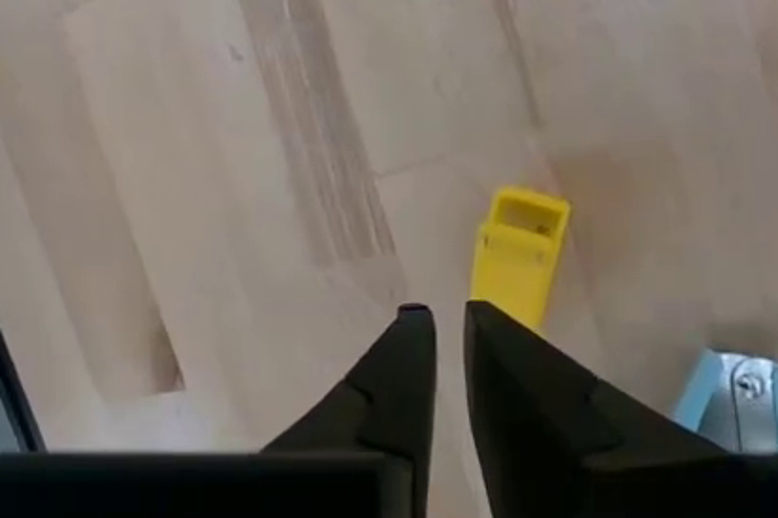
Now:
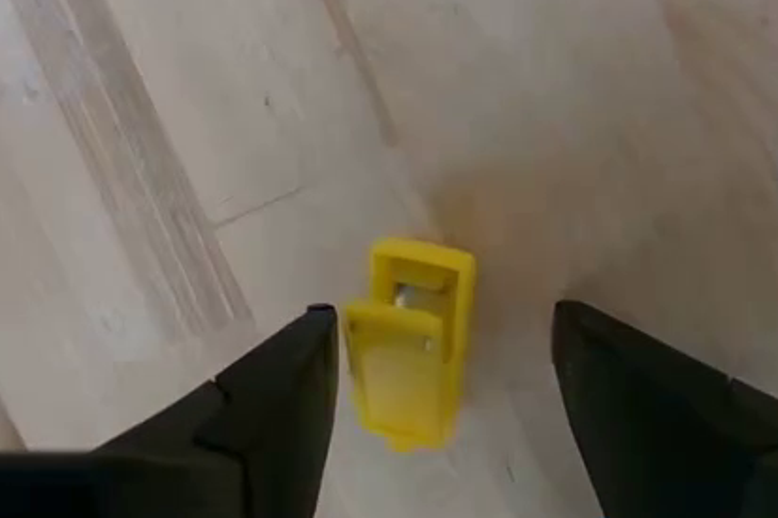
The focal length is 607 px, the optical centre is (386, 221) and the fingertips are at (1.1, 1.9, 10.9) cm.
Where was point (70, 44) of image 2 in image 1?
[279, 22]
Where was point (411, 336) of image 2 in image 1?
[530, 251]
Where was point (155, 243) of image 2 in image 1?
[321, 184]
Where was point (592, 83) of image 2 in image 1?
[697, 99]
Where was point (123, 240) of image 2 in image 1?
[293, 178]
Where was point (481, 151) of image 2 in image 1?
[602, 139]
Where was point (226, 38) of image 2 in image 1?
[413, 32]
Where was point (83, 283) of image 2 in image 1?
[252, 211]
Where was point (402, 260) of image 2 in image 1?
[520, 202]
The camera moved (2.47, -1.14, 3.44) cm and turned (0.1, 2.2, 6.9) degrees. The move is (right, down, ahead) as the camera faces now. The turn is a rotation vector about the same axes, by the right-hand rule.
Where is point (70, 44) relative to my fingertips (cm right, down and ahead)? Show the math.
Same point in image 1: (279, 22)
Lens distortion: small
Corrected for the turn = (279, 22) rotated by (-0.1, -2.2, -6.9) degrees = (232, 37)
Parallax in x = 232 - 70 = 162 px
Pixels from centre = 232 - 386 = -154 px
Depth = (focal length · move right - pixels from centre · move ahead) / parallax = (607 · 2.47 - (-154) · 3.44) / 162 = (1499.29 - (-529.76)) / 162 = 2029.05 / 162 = 12.5 cm
Right of the camera = (x - centre x) · depth / focal length = (70 - 386) · 12.5 / 607 = -6.5 cm
Down from the camera = (y - centre y) · depth / focal length = (44 - 221) · 12.5 / 607 = -3.6 cm
From the fingertips = (right, down, depth) - fingertips = (-6.5, -3.6, 12.5) - (1.1, 1.9, 10.9) = (-7.6, -5.5, 1.6) cm
Between the fingers? no
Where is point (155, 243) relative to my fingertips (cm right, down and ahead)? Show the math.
Same point in image 1: (321, 184)
Lens distortion: small
Corrected for the turn = (321, 184) rotated by (-0.1, -2.2, -6.9) degrees = (293, 194)
Parallax in x = 293 - 155 = 138 px
Pixels from centre = 293 - 386 = -93 px
Depth = (focal length · move right - pixels from centre · move ahead) / parallax = (607 · 2.47 - (-93) · 3.44) / 138 = (1499.29 - (-319.92)) / 138 = 1819.21 / 138 = 13.2 cm
Right of the camera = (x - centre x) · depth / focal length = (155 - 386) · 13.2 / 607 = -5.0 cm
Down from the camera = (y - centre y) · depth / focal length = (243 - 221) · 13.2 / 607 = 0.5 cm
From the fingertips = (right, down, depth) - fingertips = (-5.0, 0.5, 13.2) - (1.1, 1.9, 10.9) = (-6.1, -1.4, 2.3) cm
Between the fingers? no
